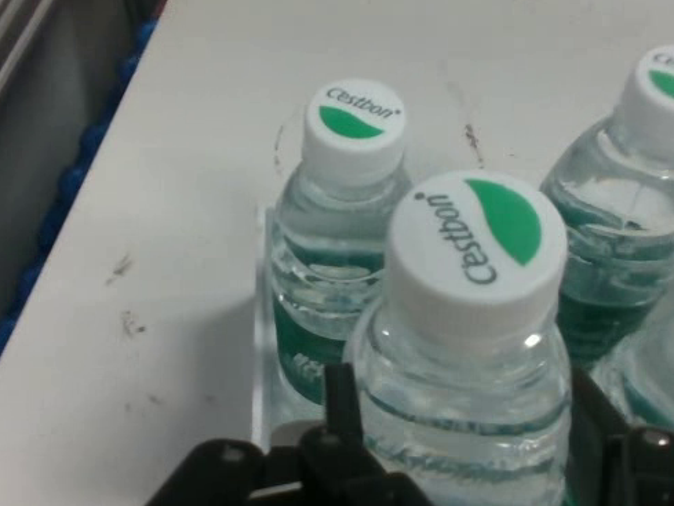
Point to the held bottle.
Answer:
(470, 342)

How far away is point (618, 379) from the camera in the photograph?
267 millimetres

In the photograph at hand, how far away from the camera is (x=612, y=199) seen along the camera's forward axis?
298mm

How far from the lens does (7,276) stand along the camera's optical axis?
0.729m

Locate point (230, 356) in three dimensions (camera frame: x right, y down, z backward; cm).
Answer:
(-5.5, 5.3, -42.7)

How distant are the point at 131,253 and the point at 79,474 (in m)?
0.128

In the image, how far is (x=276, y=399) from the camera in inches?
15.91

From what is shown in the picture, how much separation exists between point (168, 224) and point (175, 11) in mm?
188

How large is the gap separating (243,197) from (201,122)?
0.068 m

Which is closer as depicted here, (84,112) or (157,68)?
(157,68)

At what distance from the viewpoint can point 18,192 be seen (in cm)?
72.8

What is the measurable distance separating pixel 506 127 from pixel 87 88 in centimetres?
48.1

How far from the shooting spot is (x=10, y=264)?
0.732 m

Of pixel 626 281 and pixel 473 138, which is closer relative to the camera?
pixel 626 281

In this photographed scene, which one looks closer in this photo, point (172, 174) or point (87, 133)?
point (172, 174)

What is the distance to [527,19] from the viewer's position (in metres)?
0.576

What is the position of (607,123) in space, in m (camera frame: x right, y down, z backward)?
(0.096, -0.046, -0.301)

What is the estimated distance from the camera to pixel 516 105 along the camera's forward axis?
52.9 centimetres
